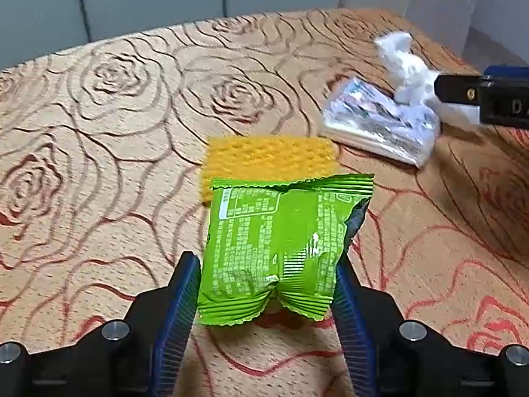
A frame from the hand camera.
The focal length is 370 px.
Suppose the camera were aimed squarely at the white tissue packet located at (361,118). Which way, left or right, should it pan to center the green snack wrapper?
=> Left.
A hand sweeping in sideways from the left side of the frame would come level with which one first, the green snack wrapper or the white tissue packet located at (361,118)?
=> The green snack wrapper.
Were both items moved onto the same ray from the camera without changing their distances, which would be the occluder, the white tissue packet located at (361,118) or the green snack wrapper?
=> The green snack wrapper.
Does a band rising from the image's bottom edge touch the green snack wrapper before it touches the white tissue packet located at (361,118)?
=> Yes.
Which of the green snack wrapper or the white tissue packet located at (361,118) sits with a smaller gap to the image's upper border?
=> The white tissue packet.
